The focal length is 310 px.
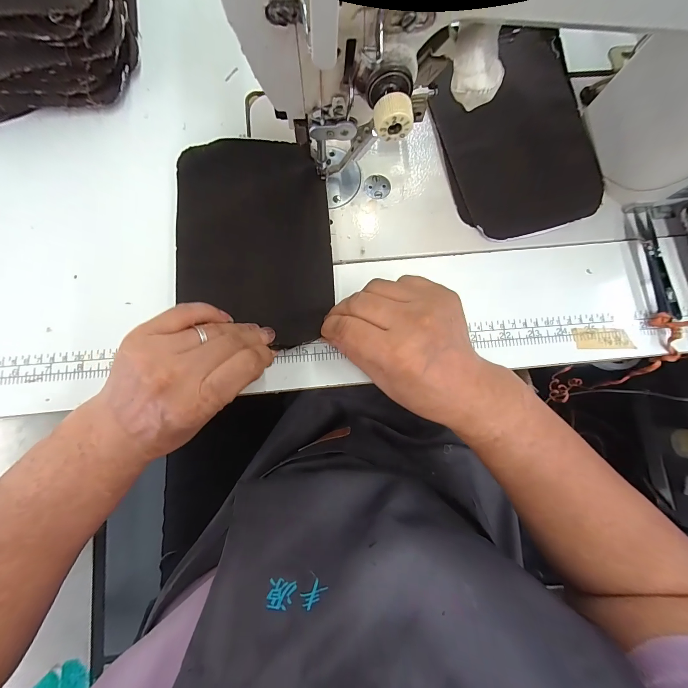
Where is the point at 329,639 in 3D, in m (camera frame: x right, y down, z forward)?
(-0.008, 0.160, 0.169)

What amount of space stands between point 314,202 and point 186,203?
0.369ft

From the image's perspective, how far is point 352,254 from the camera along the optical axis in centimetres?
27.7

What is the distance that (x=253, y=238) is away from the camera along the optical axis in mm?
270

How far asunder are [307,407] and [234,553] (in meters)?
0.23

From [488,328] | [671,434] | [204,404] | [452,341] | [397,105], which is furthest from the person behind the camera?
[671,434]

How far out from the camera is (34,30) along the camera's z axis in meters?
0.24

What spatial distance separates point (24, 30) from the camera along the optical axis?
23.5 centimetres

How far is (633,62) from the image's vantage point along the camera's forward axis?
25.6cm

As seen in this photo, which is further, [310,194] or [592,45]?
[592,45]

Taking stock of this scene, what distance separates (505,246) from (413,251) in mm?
83

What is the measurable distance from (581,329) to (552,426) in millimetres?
104

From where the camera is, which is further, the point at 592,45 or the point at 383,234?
the point at 592,45

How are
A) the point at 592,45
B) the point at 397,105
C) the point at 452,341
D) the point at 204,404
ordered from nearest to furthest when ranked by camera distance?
the point at 397,105, the point at 204,404, the point at 452,341, the point at 592,45

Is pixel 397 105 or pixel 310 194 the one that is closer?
pixel 397 105

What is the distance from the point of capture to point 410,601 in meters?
0.18

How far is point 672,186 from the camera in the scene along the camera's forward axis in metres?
0.26

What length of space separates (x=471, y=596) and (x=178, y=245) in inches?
12.94

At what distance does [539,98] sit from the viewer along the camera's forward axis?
28.9 centimetres

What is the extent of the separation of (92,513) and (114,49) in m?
0.37

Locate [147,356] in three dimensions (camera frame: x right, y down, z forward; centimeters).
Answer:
(-11.3, 0.7, 17.7)

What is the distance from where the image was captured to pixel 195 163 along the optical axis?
27.3 centimetres

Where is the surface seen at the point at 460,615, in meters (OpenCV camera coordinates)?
(0.066, 0.153, 0.177)
